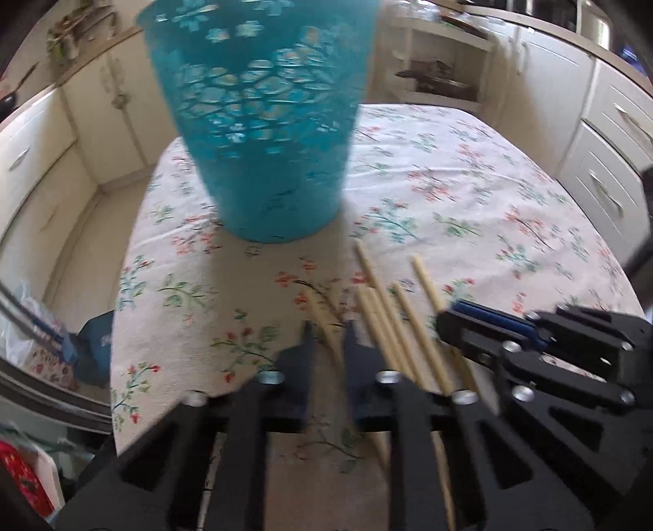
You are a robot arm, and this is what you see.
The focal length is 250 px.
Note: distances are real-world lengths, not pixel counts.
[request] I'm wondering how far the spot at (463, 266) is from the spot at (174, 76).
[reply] about 19.8 centimeters
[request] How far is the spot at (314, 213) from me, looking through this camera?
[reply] about 15.7 centimeters
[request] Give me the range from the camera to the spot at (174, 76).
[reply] about 7.0 centimeters
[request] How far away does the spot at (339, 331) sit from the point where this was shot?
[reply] about 13.1 centimeters
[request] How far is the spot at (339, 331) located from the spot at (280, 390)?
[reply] about 6.1 centimeters
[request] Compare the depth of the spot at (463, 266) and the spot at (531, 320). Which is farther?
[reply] the spot at (463, 266)
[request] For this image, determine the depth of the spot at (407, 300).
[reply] about 14.0 centimeters
